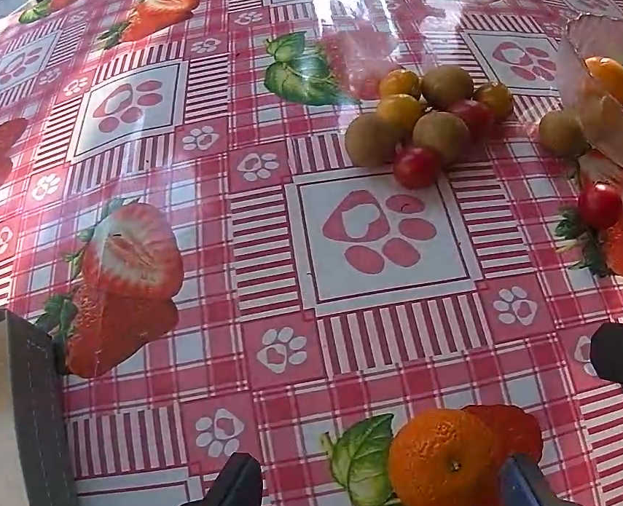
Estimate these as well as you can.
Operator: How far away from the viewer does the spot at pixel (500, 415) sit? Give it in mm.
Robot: The depth is 152 mm.
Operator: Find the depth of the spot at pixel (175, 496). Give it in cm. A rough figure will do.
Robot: About 15 cm from the camera.
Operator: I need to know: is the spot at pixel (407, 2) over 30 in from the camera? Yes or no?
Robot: No.
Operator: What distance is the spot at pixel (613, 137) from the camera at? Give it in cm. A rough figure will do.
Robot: I'd say 19 cm.
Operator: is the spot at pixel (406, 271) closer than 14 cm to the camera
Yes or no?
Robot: No.
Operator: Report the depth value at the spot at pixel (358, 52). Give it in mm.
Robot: Somewhere near 263 mm.
